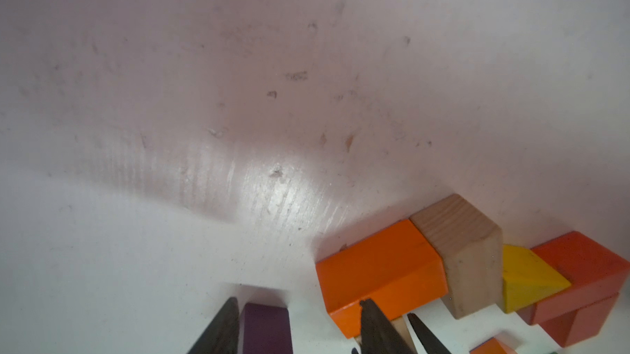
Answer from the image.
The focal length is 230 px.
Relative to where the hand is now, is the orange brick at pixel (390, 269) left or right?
Right, I think.
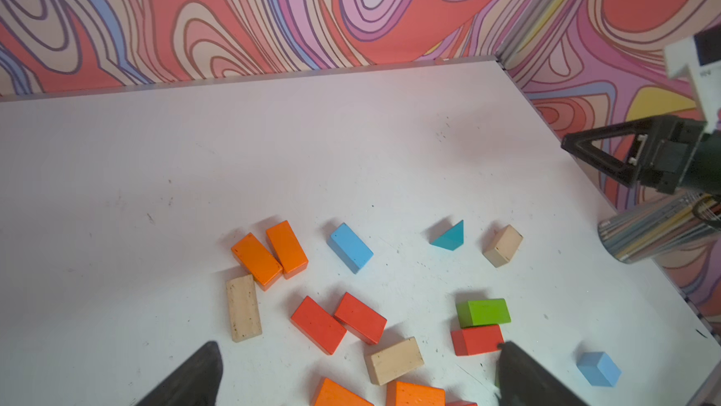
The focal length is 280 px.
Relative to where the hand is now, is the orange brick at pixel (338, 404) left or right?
Left, I think.
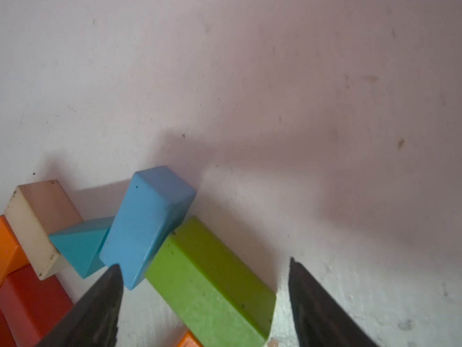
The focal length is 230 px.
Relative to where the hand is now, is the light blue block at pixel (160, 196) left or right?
Left, I think.
